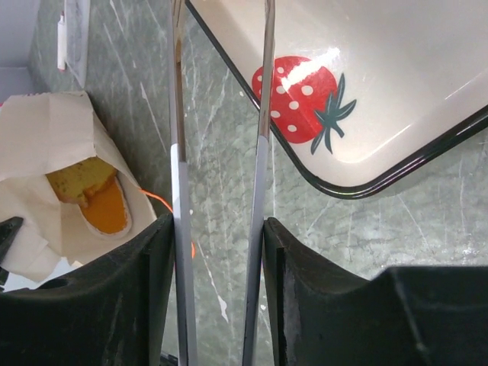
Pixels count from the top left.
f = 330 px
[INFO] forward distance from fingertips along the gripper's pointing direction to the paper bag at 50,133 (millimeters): 217
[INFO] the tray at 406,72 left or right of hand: right
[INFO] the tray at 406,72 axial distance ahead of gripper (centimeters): 8.8
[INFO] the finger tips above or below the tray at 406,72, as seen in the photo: below
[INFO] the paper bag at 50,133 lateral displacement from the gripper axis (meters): 0.215 left
